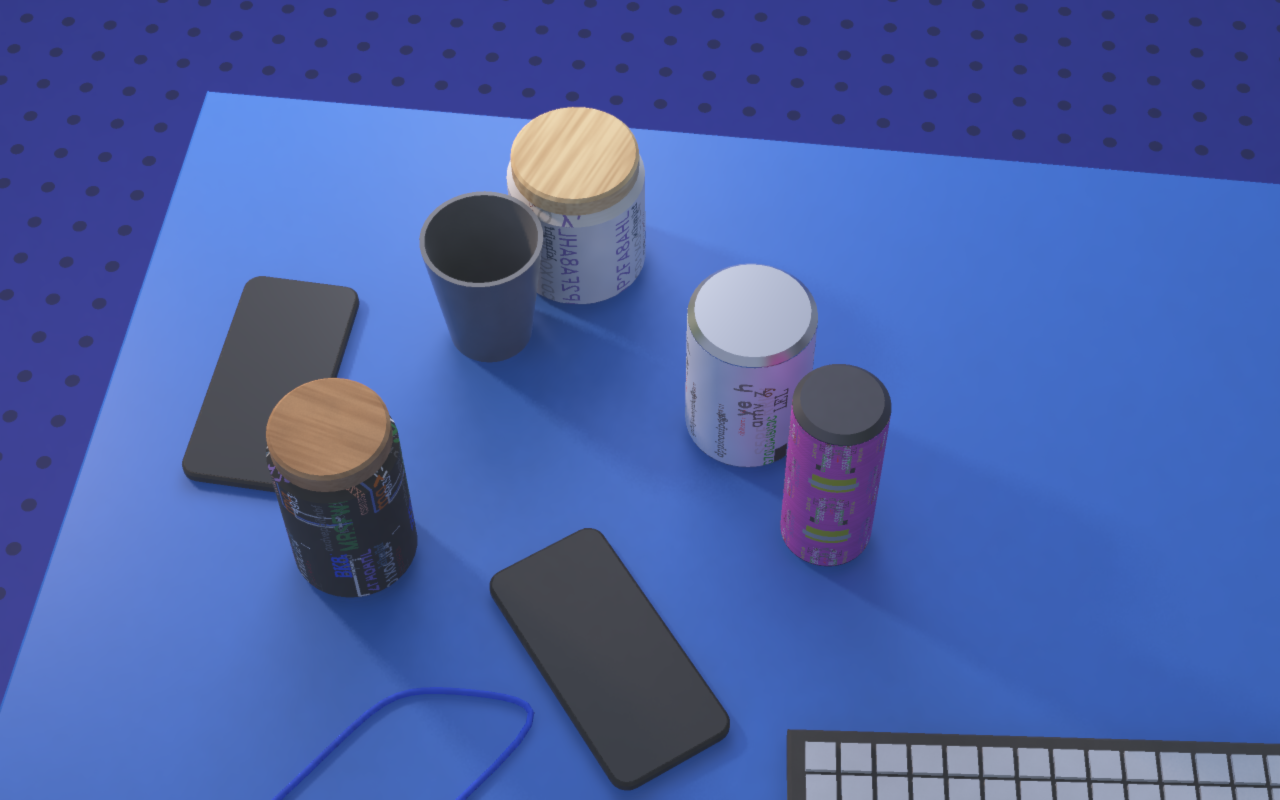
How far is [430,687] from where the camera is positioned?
44.25 inches

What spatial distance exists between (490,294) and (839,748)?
33.1 centimetres

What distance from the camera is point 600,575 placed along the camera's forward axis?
45.62 inches

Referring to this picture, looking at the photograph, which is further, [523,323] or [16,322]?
[16,322]

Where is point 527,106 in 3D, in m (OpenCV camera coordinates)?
(-0.128, -0.334, 2.299)

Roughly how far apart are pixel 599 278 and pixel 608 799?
13.24 inches

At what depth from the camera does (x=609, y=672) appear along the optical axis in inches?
44.21

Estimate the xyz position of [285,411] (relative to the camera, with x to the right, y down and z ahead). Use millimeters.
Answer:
(-190, 6, 1082)

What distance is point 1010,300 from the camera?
128.1cm

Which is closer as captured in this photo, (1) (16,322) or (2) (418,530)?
(2) (418,530)

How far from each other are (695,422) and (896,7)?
1.310 m

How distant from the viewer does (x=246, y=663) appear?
44.77 inches

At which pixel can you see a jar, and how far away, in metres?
(341,487), 1.066 metres

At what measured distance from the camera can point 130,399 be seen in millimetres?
1242

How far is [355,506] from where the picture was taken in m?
1.079

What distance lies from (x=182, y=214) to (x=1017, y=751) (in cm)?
63.9

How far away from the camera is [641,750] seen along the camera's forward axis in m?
1.096

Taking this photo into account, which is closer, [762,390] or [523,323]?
[762,390]
